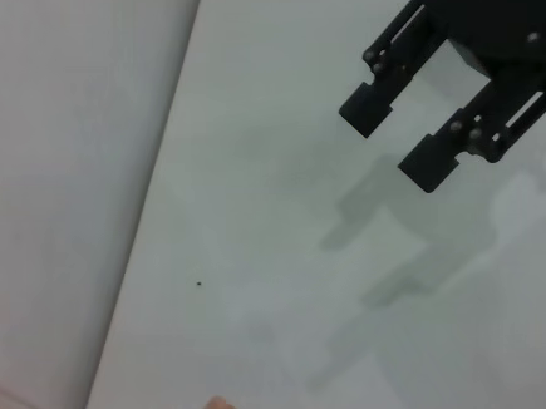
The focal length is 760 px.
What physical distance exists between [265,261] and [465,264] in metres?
0.12

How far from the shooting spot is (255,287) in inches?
17.76

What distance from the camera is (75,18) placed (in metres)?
0.49

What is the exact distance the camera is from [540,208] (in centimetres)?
41.1

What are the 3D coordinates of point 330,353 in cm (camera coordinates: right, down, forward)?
(3.1, 8.0, 40.8)

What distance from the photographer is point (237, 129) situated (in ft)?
1.75

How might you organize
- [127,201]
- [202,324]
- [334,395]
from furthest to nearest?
[127,201], [202,324], [334,395]

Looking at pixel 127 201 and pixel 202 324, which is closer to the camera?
pixel 202 324

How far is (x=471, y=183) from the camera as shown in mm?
436

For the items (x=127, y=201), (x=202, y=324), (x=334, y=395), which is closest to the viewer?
(x=334, y=395)

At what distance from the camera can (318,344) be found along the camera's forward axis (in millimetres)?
414

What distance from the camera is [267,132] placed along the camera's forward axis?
0.52m

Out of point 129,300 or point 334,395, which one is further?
point 129,300

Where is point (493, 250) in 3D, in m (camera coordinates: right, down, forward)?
(0.118, 0.025, 0.407)

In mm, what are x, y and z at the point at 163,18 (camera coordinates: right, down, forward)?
(-82, -141, 588)

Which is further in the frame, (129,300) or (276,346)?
(129,300)

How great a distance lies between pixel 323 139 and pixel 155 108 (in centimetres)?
13.9

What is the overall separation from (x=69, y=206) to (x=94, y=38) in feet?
0.38

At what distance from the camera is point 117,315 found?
0.48 meters

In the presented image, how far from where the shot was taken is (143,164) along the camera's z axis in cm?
54.3

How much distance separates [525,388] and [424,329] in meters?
0.06

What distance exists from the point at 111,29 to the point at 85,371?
0.749 ft

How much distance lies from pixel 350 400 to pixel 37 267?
0.19 m
